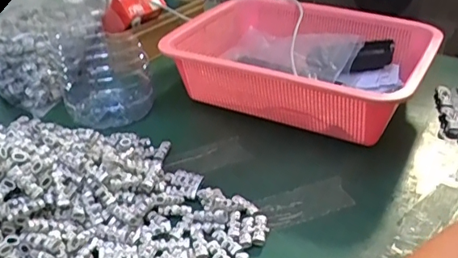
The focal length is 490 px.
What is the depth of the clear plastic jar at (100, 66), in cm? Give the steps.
Endpoints: (98, 17), (98, 129)
True span ≈ 14.0 cm
Span in pixels = 129 - 17 = 112 px
Distance from the camera = focal length · true span / span in pixels = 490 · 14.0 / 112 = 61.2 cm
